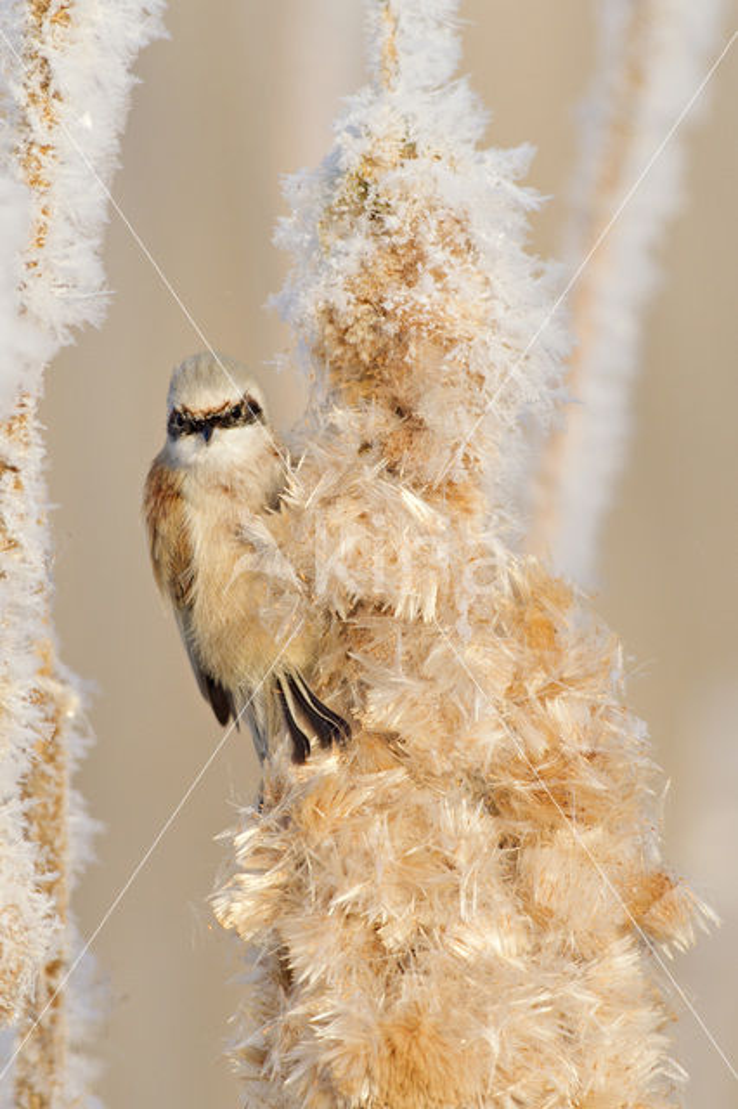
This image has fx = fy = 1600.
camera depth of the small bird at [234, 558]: 336 mm.
